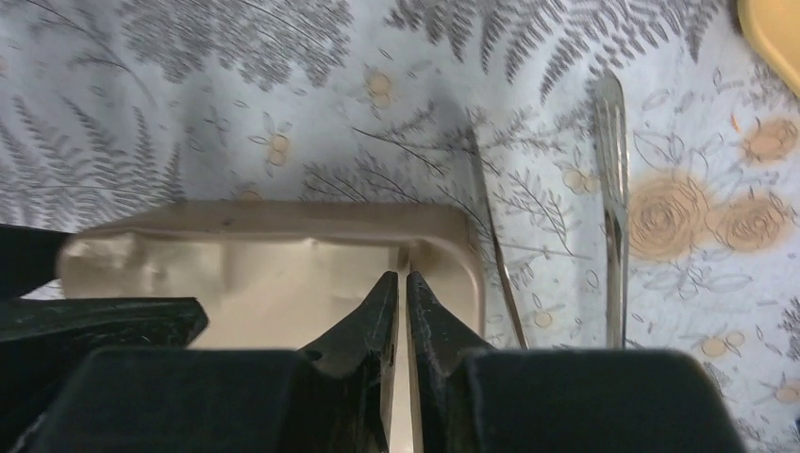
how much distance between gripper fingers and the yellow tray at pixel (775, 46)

18.5 centimeters

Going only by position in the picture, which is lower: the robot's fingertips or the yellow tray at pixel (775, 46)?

the robot's fingertips

